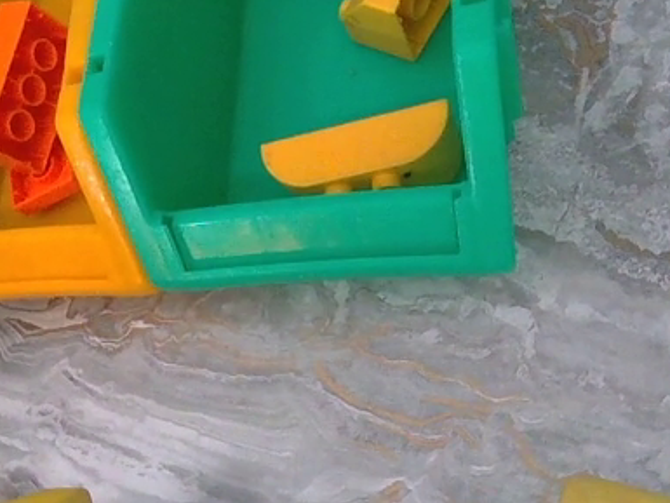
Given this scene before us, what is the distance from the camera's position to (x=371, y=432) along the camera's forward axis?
0.224m

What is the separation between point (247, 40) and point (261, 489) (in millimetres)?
179

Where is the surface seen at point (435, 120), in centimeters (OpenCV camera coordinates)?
(3.1, -4.0, 21.0)

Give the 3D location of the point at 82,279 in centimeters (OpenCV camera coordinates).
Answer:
(-9.0, 1.0, 24.0)

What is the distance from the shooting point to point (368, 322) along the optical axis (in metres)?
0.235

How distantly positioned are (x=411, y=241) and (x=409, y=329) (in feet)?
0.141

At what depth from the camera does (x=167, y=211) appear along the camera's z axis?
22.4 cm

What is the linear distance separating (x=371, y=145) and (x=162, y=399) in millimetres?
124

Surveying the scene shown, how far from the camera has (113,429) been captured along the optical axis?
10.16 inches

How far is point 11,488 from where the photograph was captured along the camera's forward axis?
0.874 feet

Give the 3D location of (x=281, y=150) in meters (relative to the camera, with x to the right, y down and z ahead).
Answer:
(-0.018, -0.033, 0.225)

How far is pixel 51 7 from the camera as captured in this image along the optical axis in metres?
0.335

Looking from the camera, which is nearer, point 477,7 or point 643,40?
point 477,7

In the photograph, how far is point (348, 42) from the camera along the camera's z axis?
269 millimetres

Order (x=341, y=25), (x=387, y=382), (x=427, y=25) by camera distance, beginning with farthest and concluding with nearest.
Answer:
(x=341, y=25)
(x=427, y=25)
(x=387, y=382)

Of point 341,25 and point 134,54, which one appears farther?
point 341,25

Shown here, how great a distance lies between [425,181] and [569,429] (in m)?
0.087

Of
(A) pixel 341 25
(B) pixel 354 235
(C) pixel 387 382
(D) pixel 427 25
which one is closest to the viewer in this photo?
(B) pixel 354 235

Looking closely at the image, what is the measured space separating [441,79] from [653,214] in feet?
0.287

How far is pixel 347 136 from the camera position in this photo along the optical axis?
219 millimetres

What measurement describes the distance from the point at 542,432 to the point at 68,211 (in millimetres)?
211

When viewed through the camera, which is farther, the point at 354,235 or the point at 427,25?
the point at 427,25

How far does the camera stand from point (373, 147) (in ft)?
0.705
